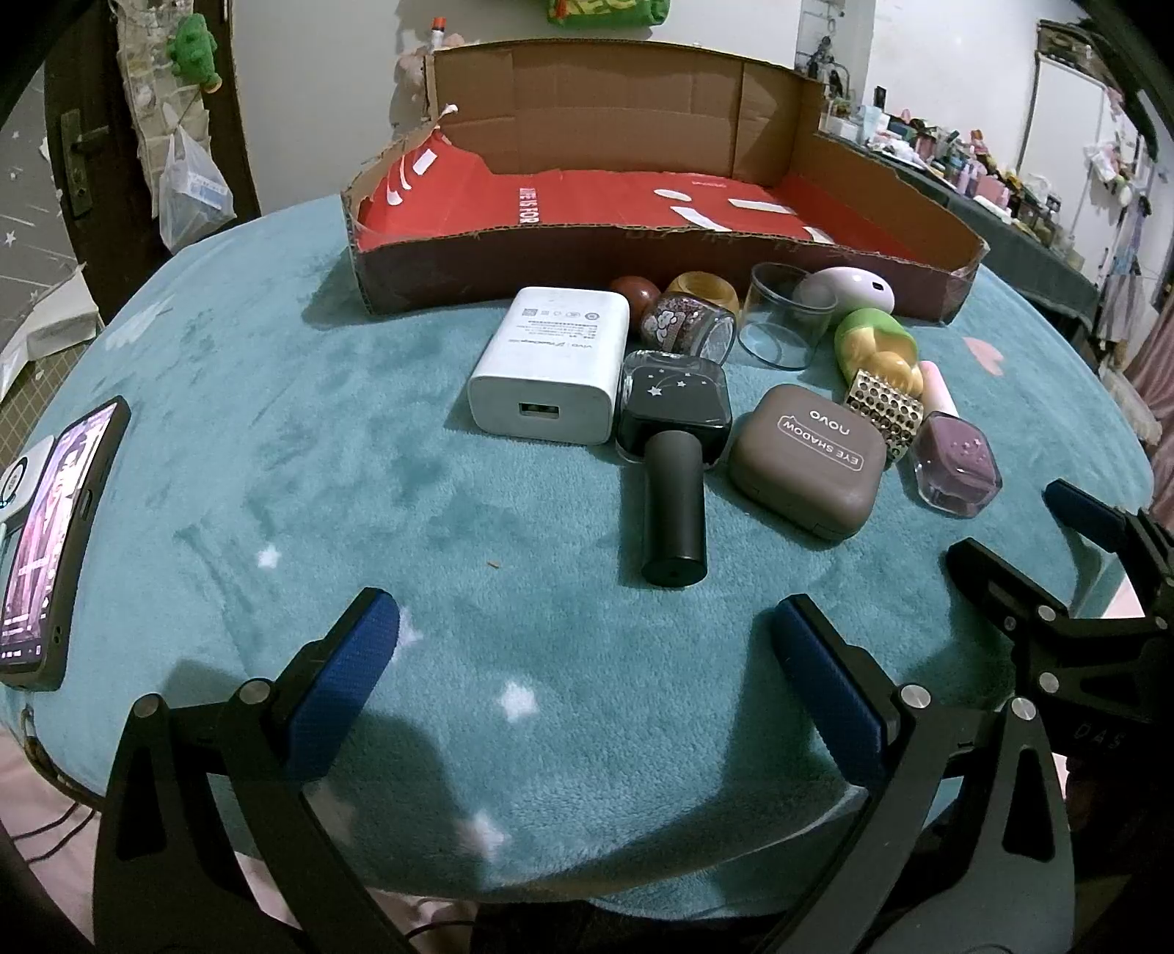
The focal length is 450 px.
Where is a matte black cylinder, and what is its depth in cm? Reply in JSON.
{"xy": [674, 488], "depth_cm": 11.4}
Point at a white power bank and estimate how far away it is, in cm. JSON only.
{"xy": [544, 379], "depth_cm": 12.9}
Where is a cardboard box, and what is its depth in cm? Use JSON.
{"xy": [478, 246], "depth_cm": 16.7}
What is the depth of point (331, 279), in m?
0.224
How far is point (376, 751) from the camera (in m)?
0.081
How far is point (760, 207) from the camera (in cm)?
32.7
